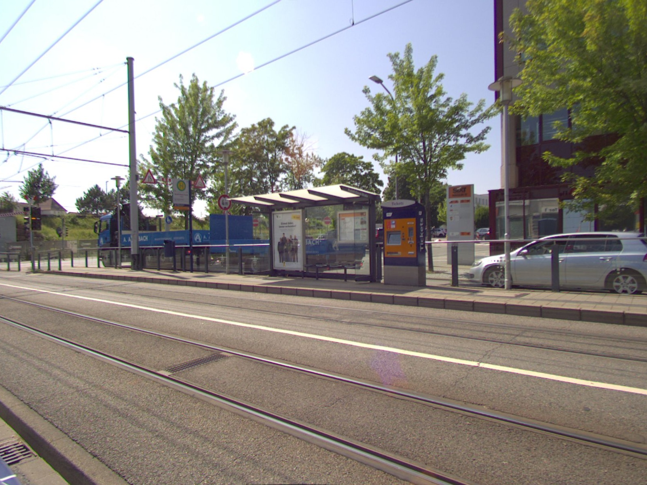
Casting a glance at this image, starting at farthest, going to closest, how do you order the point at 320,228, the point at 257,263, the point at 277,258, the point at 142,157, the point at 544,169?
the point at 142,157
the point at 544,169
the point at 257,263
the point at 277,258
the point at 320,228

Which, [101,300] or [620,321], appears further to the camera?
[101,300]

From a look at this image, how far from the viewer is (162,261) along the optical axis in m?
19.4

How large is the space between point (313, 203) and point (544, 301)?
698 cm

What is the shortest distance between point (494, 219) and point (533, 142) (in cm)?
492

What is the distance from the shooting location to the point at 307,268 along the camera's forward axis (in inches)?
488

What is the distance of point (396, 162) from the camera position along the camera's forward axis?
15791 millimetres

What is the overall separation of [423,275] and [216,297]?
16.3 ft

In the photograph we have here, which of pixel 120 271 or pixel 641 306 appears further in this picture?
pixel 120 271

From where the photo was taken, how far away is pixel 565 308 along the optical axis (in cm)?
629

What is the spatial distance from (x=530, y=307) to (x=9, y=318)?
9.19 meters

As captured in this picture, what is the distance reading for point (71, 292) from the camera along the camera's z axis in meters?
11.2

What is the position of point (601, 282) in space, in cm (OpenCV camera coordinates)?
(616, 87, 945)

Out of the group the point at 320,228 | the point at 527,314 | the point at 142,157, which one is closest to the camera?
the point at 527,314

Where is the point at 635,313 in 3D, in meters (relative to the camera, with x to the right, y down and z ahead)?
(4.23, 0.94, 5.80)

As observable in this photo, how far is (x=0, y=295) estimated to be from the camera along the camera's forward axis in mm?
11102

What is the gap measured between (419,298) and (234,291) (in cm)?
482

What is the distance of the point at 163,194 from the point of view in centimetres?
2409

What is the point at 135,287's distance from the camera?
1219cm

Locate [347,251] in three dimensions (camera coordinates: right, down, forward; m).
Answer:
(0.86, 0.30, 14.51)

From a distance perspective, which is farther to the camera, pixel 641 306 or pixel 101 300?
pixel 101 300

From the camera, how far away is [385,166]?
15544 millimetres

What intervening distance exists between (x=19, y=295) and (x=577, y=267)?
14305 millimetres
